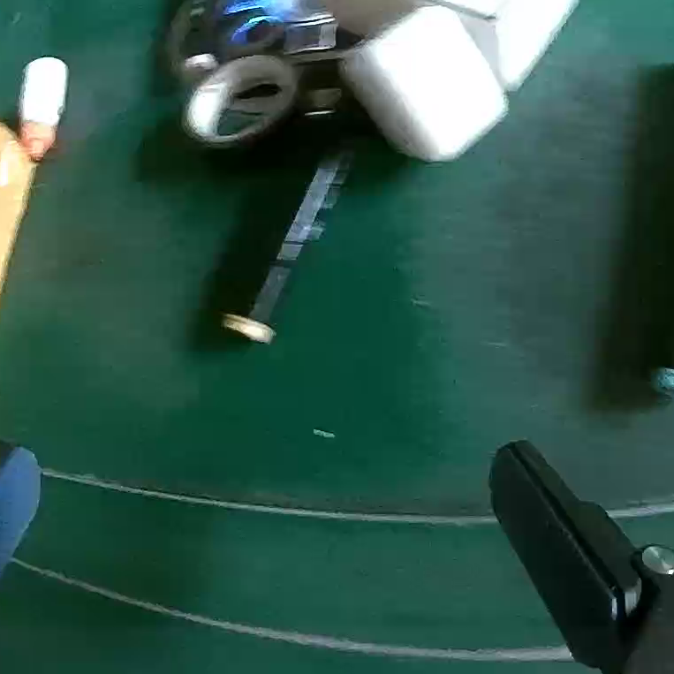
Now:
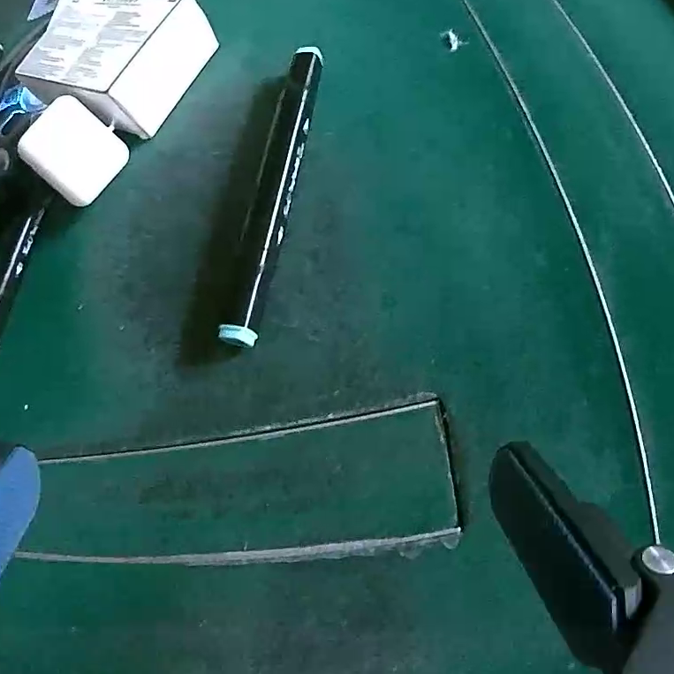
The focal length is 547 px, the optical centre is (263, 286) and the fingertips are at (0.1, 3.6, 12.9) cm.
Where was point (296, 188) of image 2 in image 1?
out of view
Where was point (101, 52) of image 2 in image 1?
out of view
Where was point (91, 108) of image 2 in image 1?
[469, 32]
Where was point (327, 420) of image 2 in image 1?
out of view
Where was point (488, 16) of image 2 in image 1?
out of view
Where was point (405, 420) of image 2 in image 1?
out of view
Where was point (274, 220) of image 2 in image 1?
out of view
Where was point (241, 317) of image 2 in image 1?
out of view
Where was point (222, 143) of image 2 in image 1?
[608, 128]
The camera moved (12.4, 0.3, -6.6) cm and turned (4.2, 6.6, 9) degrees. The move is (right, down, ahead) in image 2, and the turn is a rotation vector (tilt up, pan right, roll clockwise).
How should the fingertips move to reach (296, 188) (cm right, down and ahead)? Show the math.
Same point in image 1: out of view, so can't triangulate
Depth ≈ 23.4 cm
Right of the camera = (x - centre x) · depth / focal length = (296 - 263) · 23.4 / 547 = 1.4 cm
Down from the camera = (y - centre y) · depth / focal length = (188 - 286) · 23.4 / 547 = -4.2 cm
Offset = (right, down, depth) - fingertips = (1.4, -4.2, 23.4) - (0.1, 3.6, 12.9) = (1.3, -7.8, 10.5) cm
If I closed now, would that point be between the fingertips? no
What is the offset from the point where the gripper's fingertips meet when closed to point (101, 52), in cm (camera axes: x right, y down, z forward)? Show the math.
Same point in image 1: out of view, so can't triangulate
Depth ≈ 26.3 cm
Right of the camera ≈ -8.6 cm
Down from the camera ≈ -12.5 cm
Offset = (right, down, depth) - fingertips = (-8.6, -12.5, 26.3) - (0.1, 3.6, 12.9) = (-8.7, -16.1, 13.4) cm
If I closed now, would that point be between the fingertips? no
